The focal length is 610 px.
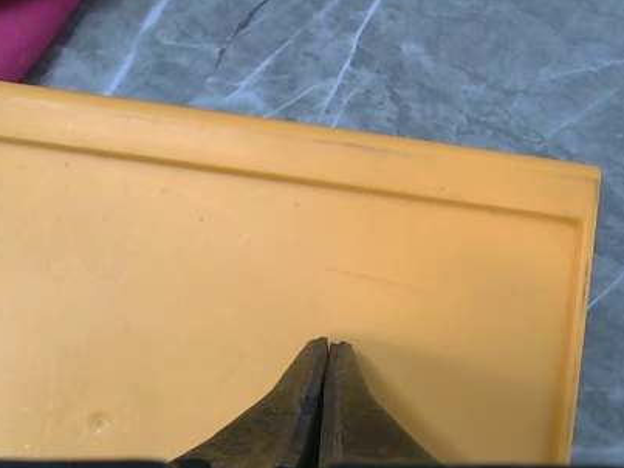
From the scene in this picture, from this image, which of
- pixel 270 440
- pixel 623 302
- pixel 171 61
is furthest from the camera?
pixel 171 61

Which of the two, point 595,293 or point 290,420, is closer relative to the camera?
point 290,420

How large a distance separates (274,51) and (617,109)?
17.6 cm

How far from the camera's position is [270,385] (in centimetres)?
15.1

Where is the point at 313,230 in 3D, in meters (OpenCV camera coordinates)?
(0.001, -0.001, 0.156)

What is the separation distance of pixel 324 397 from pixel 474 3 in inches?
10.61

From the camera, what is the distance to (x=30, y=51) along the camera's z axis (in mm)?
307

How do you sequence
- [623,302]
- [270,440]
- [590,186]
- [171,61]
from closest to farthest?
[270,440]
[590,186]
[623,302]
[171,61]

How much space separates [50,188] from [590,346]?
0.816 ft

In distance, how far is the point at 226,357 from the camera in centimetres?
15.2

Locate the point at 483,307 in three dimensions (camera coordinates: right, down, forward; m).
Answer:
(0.043, 0.018, 0.149)

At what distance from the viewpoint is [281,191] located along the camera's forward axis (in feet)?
0.517

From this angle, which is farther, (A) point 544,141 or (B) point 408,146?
(A) point 544,141

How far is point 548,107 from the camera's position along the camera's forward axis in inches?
12.06

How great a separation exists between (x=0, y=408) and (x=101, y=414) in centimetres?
2.5

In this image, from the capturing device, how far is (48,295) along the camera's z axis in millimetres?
157

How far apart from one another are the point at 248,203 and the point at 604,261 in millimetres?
212

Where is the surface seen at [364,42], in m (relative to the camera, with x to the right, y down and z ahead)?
(0.027, -0.096, 0.315)

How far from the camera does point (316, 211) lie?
0.156m

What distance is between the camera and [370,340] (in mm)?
150

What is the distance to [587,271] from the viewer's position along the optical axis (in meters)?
0.146

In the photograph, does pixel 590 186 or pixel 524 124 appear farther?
pixel 524 124

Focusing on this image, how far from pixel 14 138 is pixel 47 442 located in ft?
0.252
